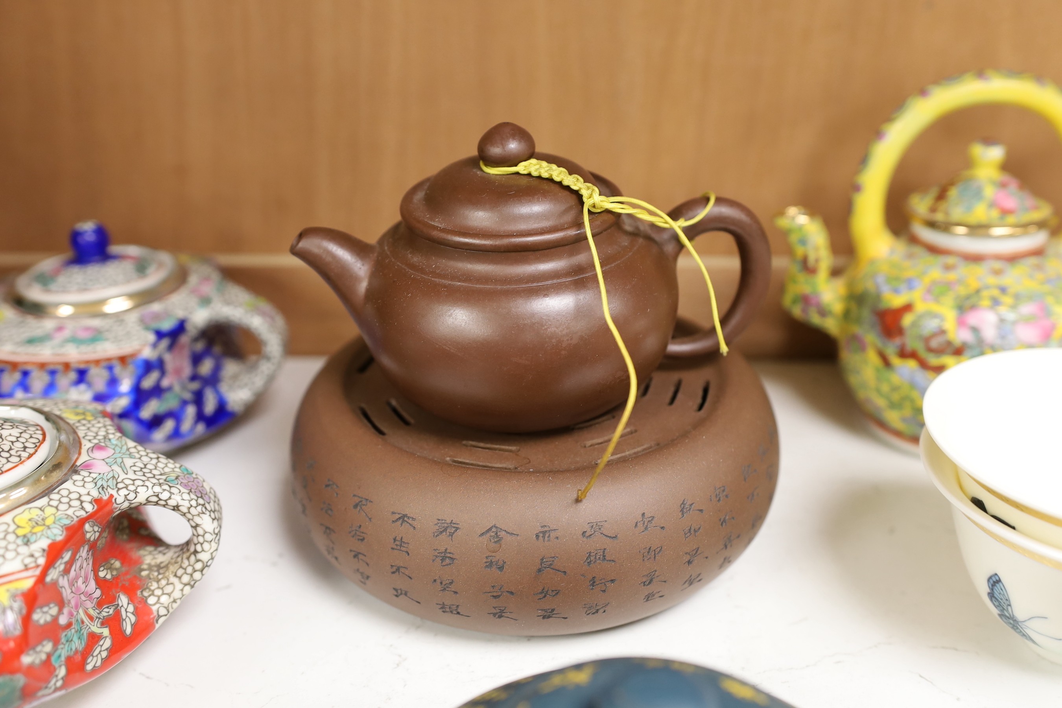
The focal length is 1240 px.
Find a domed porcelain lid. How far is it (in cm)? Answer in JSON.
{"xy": [97, 276], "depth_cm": 48.8}
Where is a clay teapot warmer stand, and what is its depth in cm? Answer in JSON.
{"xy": [522, 500], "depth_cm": 38.6}
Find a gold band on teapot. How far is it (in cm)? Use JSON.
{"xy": [101, 304], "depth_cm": 47.9}
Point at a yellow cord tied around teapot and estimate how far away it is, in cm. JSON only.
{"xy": [645, 216], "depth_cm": 40.6}
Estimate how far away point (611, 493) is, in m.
0.387
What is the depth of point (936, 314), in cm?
47.2
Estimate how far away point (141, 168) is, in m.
0.558
